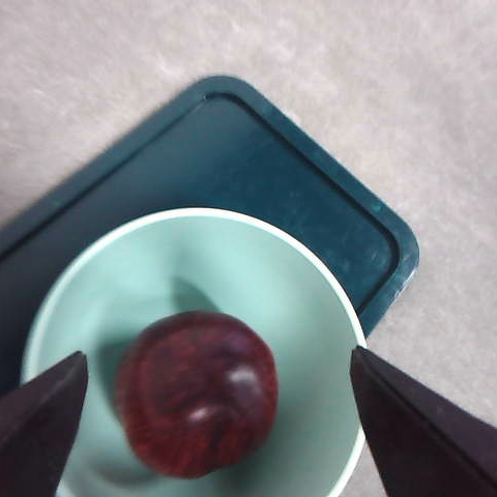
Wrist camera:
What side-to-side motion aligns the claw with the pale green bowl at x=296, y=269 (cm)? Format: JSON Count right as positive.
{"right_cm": 3.0}

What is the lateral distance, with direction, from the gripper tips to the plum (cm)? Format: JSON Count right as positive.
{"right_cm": -0.9}

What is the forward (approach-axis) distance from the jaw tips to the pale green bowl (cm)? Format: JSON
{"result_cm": 7.5}

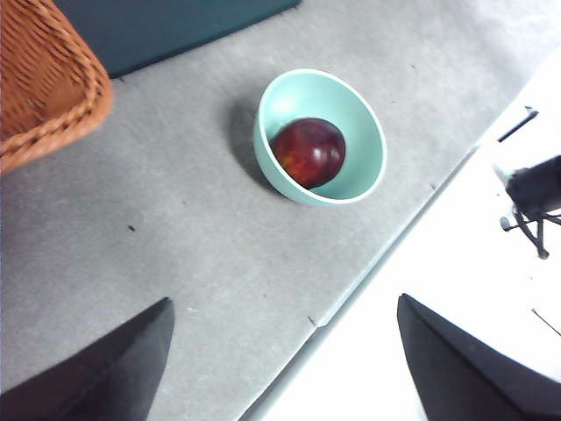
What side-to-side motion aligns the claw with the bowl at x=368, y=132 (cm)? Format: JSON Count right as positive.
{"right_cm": 7.3}

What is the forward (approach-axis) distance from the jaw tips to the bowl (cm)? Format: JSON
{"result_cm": 26.1}

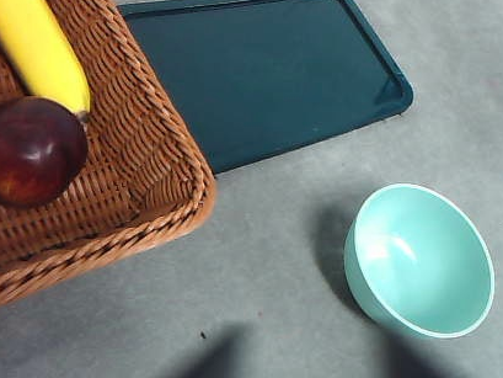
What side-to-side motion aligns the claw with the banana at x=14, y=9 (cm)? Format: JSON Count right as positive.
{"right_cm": -19.3}

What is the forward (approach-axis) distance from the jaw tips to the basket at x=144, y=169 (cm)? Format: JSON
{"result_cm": 25.2}

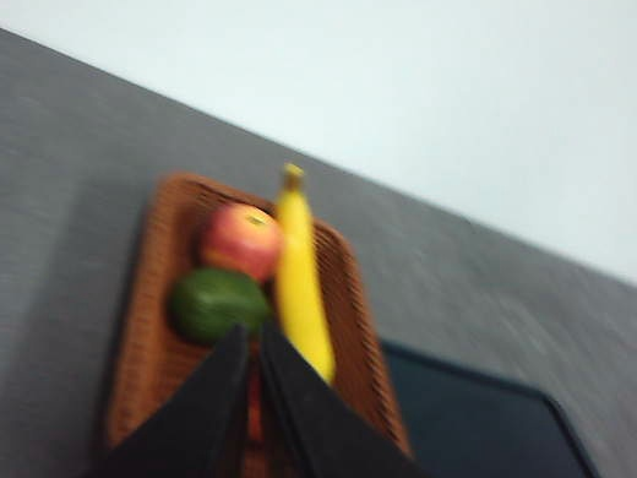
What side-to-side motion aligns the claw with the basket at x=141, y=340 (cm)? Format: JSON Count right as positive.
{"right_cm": -6.9}

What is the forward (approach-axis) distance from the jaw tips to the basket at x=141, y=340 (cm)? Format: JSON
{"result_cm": 18.3}

